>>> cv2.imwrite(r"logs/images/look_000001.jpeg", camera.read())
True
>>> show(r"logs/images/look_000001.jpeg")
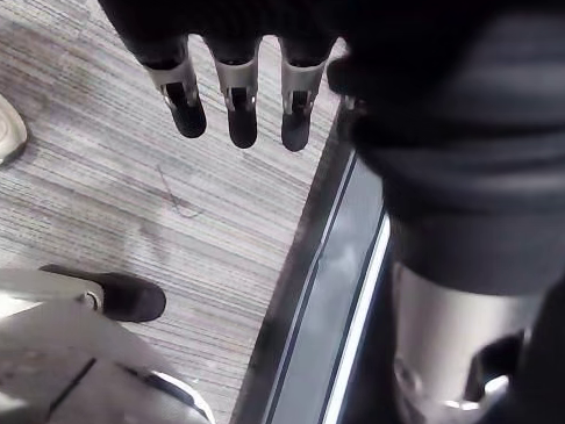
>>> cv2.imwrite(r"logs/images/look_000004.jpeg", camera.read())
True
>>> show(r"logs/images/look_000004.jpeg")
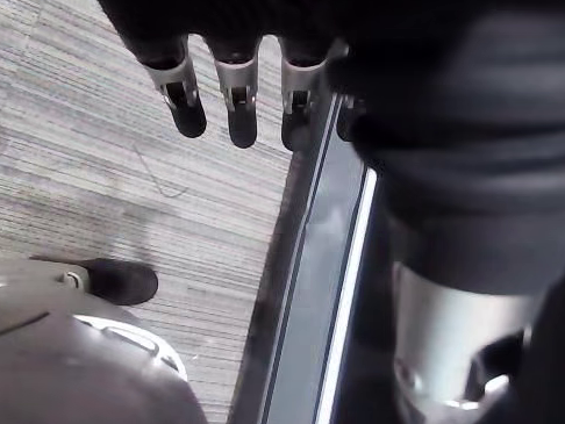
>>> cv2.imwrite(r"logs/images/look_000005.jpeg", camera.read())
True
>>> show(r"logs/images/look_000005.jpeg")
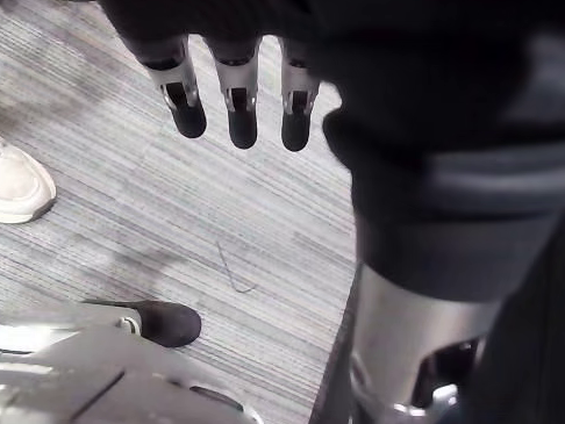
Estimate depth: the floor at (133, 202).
57.2 centimeters
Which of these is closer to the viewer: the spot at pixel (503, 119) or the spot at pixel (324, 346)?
The spot at pixel (503, 119)
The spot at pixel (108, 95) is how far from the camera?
61.3 centimeters
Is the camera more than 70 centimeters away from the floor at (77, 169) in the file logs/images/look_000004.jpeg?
No
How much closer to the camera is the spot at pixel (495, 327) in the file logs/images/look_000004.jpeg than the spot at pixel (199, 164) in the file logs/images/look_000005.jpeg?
55.7 centimeters
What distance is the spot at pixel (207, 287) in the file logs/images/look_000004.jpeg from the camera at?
57.9 centimeters
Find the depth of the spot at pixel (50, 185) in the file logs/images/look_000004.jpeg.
50.6 centimeters
